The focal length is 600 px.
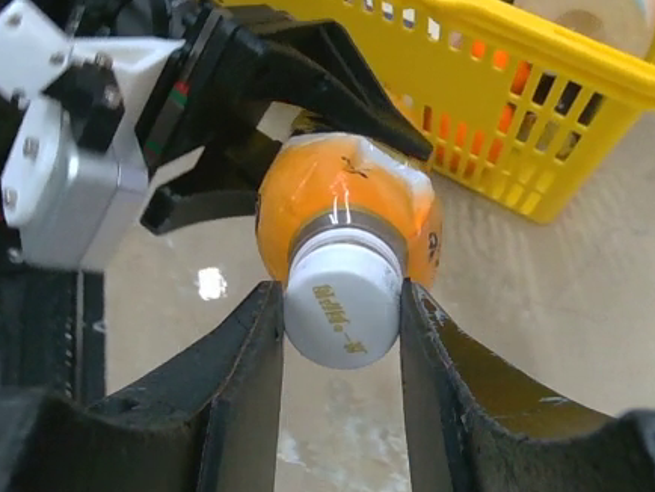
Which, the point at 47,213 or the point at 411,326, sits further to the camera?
the point at 47,213

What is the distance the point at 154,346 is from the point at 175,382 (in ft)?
1.456

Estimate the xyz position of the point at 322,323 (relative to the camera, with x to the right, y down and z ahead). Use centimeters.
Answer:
(-0.1, 1.9, 15.1)

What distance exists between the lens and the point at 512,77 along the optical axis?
0.357 meters

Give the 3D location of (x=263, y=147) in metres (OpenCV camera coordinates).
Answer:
(-0.030, -0.047, 0.281)

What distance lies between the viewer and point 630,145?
1.767ft

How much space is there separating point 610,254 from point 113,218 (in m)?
0.441

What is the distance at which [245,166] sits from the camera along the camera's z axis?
0.868 feet

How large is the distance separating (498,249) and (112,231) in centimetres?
39.0

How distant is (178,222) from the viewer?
0.241 metres

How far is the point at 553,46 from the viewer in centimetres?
29.9

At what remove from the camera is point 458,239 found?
0.517 metres

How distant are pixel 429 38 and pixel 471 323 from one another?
23.2 cm

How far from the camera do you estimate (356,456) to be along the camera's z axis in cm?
45.3

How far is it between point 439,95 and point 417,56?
0.039m

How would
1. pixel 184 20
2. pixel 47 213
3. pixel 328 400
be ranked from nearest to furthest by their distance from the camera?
1. pixel 47 213
2. pixel 184 20
3. pixel 328 400

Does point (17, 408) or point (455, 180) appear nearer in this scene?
point (17, 408)

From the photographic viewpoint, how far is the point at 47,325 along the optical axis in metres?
0.518

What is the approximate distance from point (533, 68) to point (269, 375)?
302 mm

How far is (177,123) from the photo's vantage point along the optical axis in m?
0.211

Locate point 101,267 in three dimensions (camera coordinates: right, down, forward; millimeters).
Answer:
(-72, 7, 191)

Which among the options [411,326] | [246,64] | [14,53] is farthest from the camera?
[246,64]
